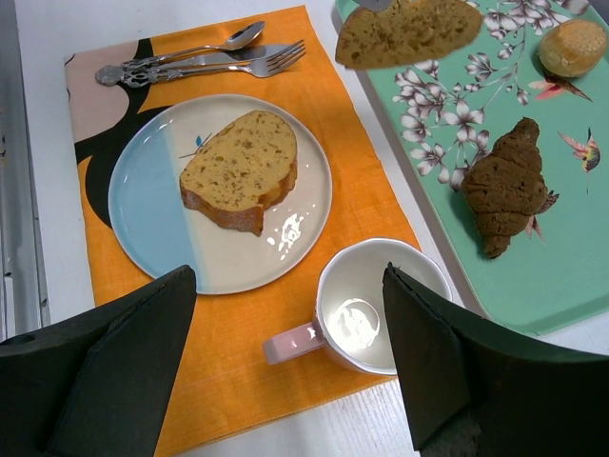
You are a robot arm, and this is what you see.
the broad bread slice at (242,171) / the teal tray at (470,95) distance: 275 millimeters
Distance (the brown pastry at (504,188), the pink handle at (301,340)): 228 millimeters
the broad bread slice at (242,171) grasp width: 87 millimeters
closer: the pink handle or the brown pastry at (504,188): the pink handle
